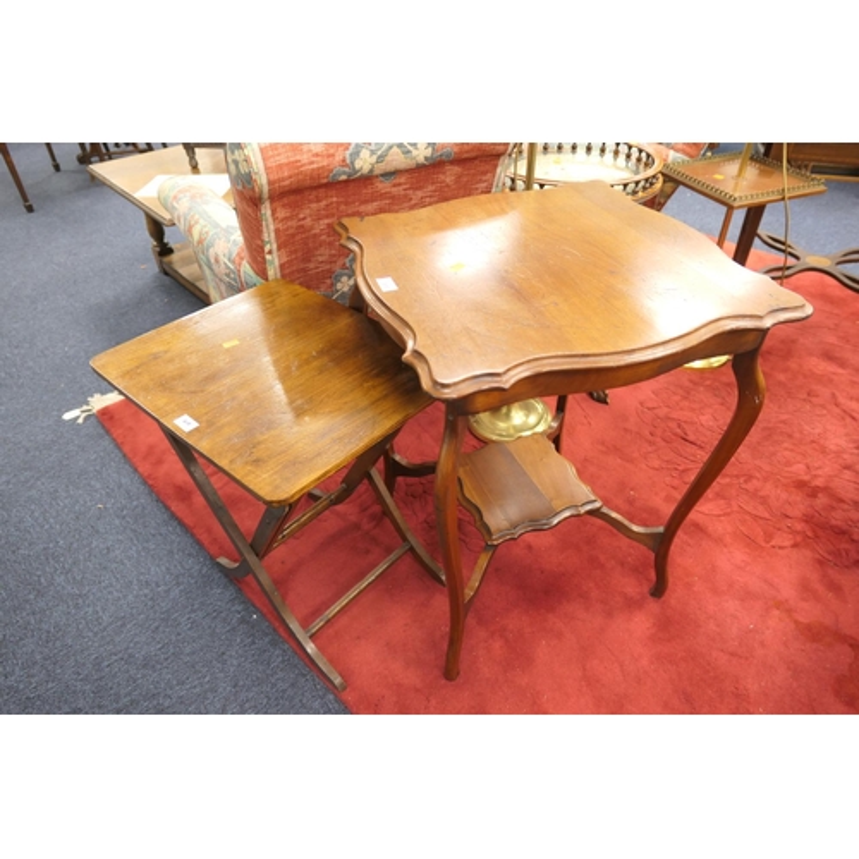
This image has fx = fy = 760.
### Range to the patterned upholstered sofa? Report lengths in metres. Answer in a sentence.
Its depth is about 1.49 m.

